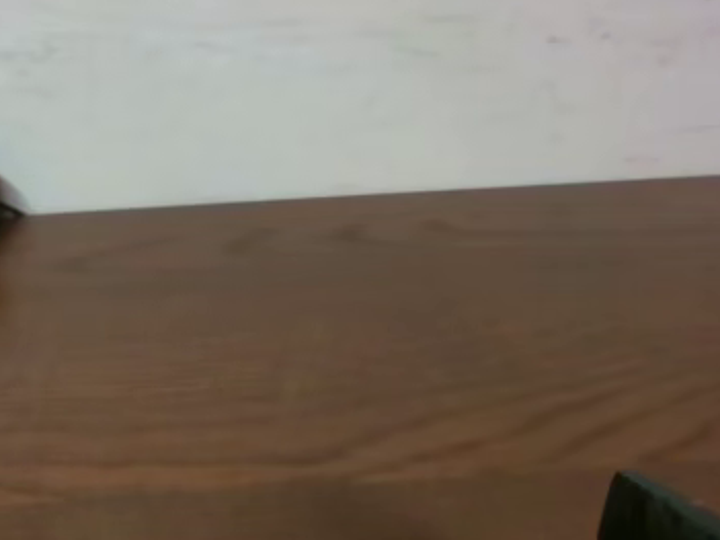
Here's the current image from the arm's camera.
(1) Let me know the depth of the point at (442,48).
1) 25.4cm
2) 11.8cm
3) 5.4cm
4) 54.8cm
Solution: 4
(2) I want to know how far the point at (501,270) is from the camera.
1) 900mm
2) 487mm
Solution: 2
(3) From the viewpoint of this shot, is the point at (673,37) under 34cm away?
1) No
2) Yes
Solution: 1
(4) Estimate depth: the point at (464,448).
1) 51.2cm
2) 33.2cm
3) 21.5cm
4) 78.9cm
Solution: 2
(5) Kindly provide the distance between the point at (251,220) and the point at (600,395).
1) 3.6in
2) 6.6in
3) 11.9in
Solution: 3
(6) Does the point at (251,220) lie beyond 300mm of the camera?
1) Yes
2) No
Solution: 1
